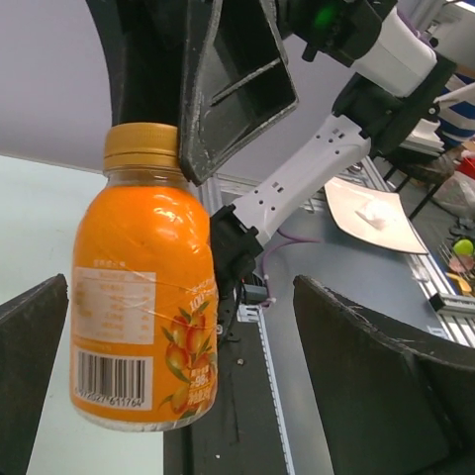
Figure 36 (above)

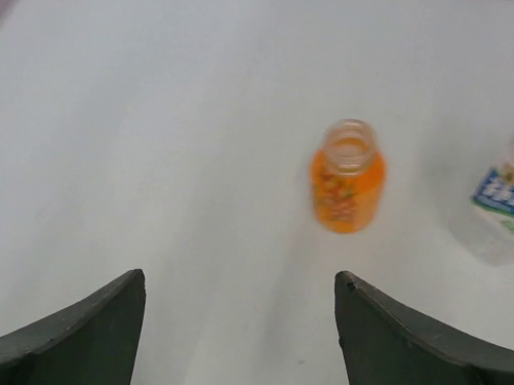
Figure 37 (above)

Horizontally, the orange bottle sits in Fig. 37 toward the right.
